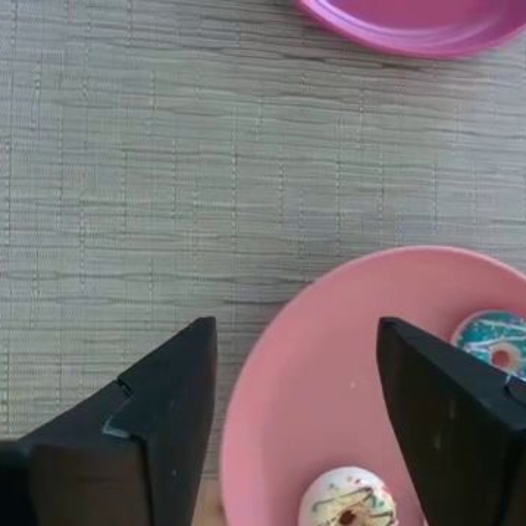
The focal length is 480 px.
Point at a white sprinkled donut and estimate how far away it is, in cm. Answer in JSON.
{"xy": [346, 509], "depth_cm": 21.8}
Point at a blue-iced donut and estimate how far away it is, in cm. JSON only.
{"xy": [503, 346], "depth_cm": 23.5}
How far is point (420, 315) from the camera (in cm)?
24.6
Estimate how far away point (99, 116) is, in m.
0.235
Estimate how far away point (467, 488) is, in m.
0.070
